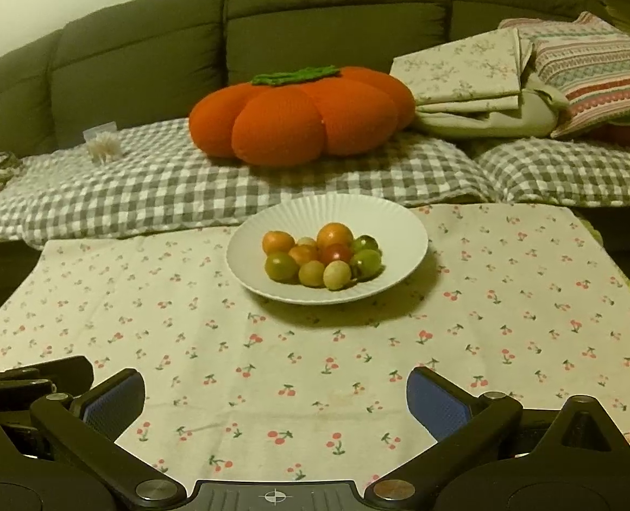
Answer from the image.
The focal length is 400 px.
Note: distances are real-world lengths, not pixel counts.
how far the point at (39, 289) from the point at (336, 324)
0.412 metres
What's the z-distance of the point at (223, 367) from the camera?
0.331 metres
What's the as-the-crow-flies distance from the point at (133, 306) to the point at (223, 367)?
0.157 metres
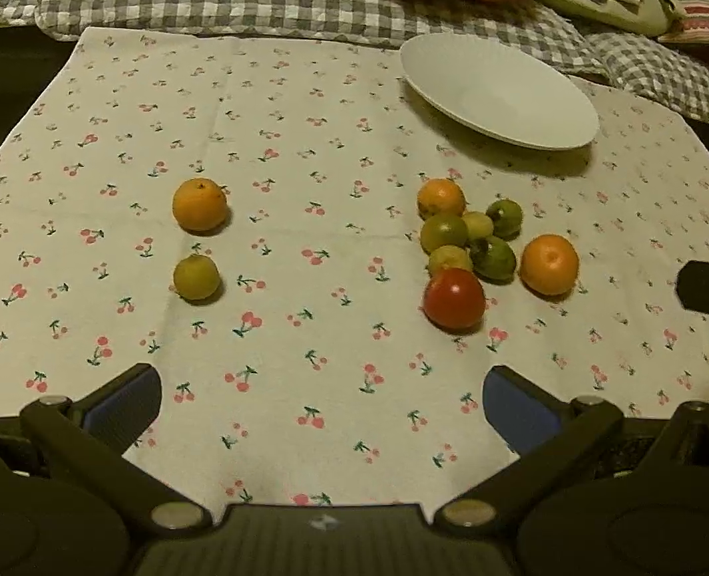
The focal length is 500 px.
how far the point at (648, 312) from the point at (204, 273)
0.319 metres
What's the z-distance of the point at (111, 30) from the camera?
0.442 metres
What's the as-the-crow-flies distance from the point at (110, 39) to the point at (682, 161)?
0.679 metres
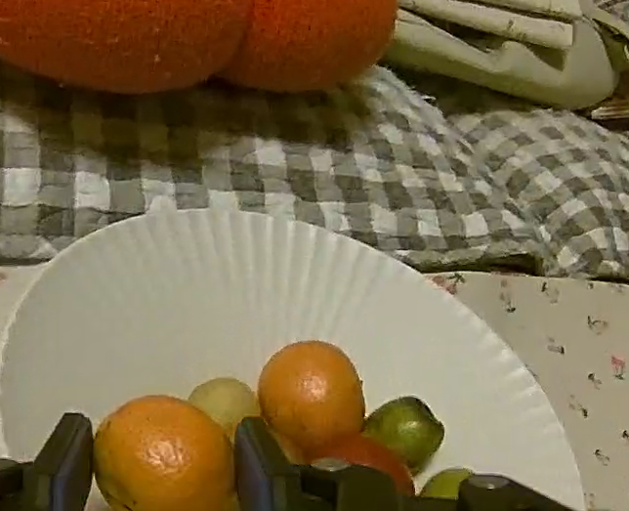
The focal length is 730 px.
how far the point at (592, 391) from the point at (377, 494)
0.317 metres
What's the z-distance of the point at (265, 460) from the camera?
0.127 metres
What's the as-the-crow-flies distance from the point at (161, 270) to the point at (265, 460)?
0.155 metres
